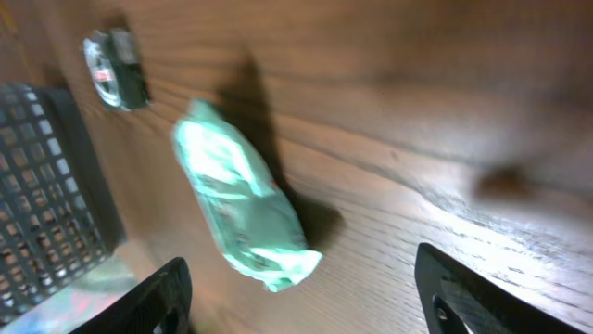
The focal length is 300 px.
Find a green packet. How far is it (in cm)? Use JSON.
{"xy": [250, 214], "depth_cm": 15.8}
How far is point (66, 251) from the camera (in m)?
0.531
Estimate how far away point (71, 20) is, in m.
0.349
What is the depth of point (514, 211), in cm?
9.5
